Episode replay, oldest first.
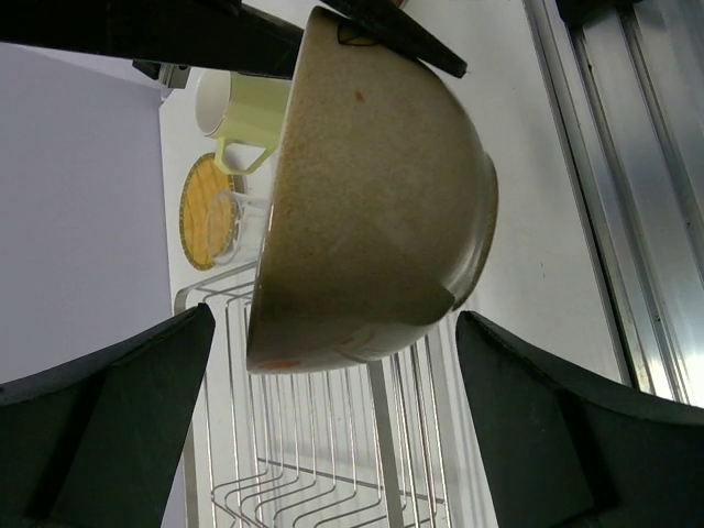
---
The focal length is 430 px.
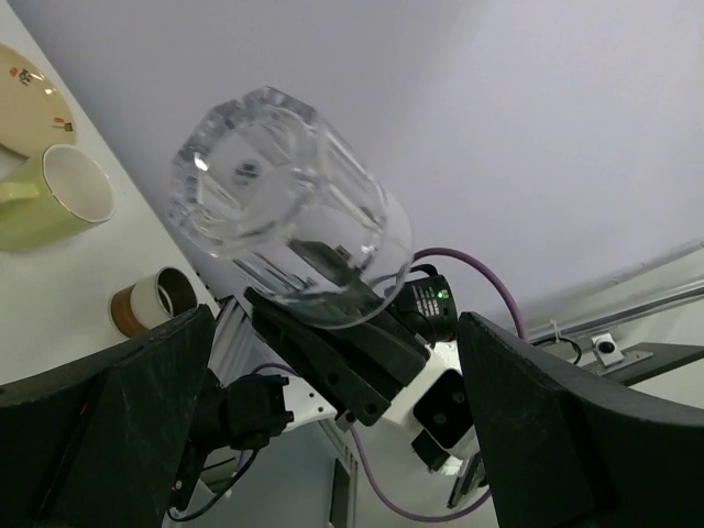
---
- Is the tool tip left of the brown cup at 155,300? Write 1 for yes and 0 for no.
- 0
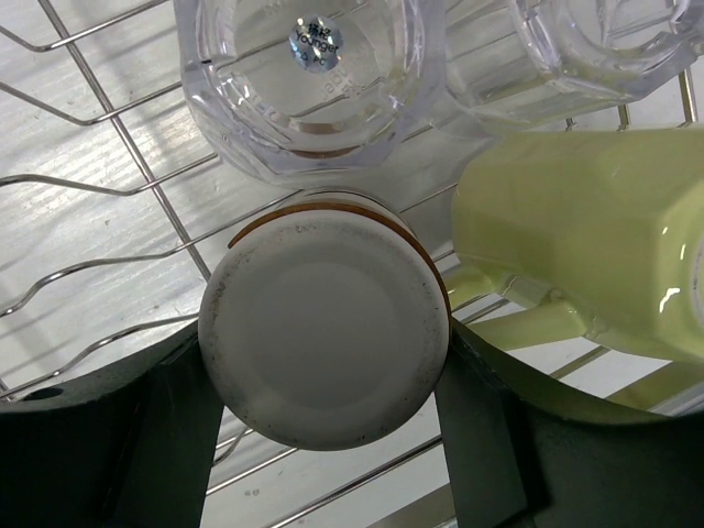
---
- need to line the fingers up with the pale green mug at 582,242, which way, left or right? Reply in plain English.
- Aligning the TCP with the pale green mug at 582,242 requires a shift to the right.
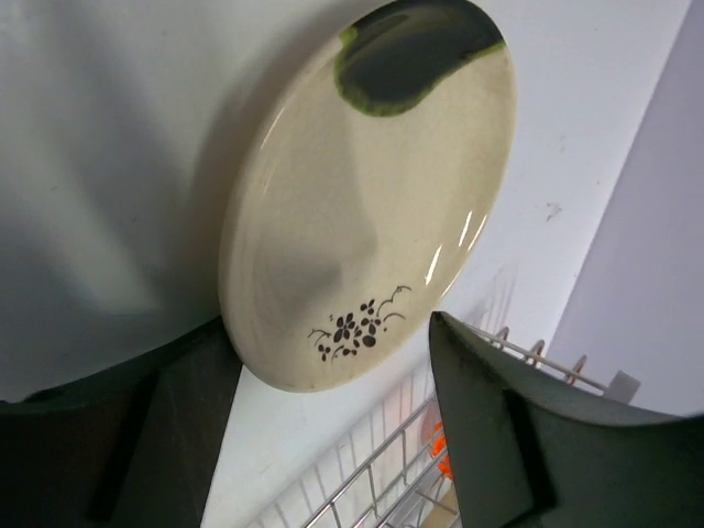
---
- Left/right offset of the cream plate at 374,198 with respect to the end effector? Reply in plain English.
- The left-right offset of the cream plate at 374,198 with respect to the end effector is 1.4 centimetres to the right.
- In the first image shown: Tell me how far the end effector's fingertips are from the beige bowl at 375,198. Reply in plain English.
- Measured at the fingertips, my distance to the beige bowl at 375,198 is 6.1 centimetres.
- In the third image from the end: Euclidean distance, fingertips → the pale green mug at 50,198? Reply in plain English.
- The pale green mug at 50,198 is located 36.8 centimetres from the end effector's fingertips.
